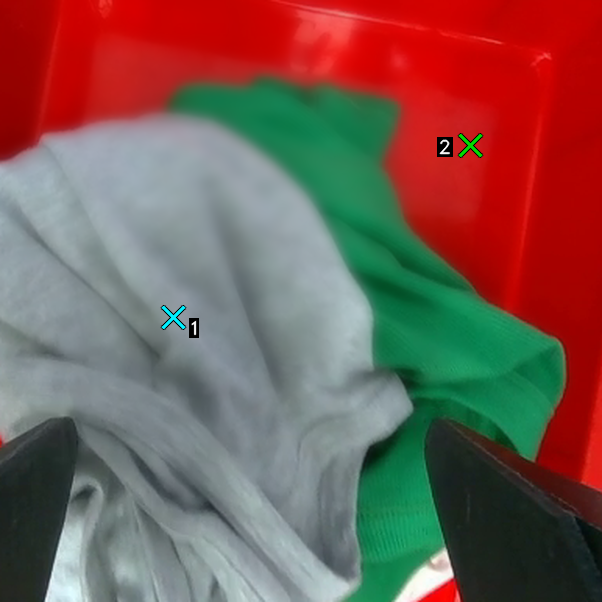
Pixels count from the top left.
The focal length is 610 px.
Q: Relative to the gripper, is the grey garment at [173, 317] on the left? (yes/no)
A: Yes
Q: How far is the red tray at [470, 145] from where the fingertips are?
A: 9.3 in
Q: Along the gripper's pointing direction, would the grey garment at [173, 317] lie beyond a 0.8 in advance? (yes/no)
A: Yes
